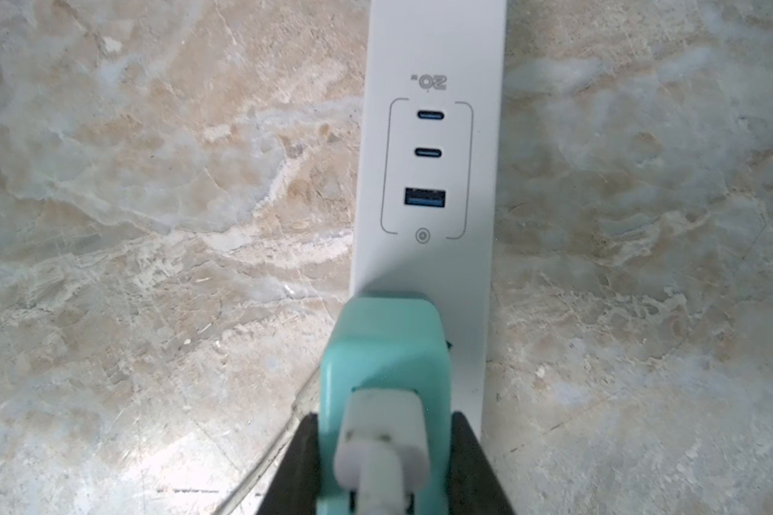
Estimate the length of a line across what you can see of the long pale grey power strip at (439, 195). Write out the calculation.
Actual span ≈ 4.2 cm
Opposite edges: (357, 190), (494, 199)
Span in pixels = sqrt((494 - 357)^2 + (199 - 190)^2) = 137 px
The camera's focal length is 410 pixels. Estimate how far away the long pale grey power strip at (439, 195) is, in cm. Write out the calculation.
Depth = focal length * actual span / span in pixels = 410 * 4.2 / 137 = 12.6 cm
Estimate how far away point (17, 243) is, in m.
0.161
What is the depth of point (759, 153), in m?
0.155
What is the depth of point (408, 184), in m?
0.127
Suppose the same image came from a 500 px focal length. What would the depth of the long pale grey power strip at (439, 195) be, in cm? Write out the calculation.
Depth = focal length * actual span / span in pixels = 500 * 4.2 / 137 = 15.3 cm
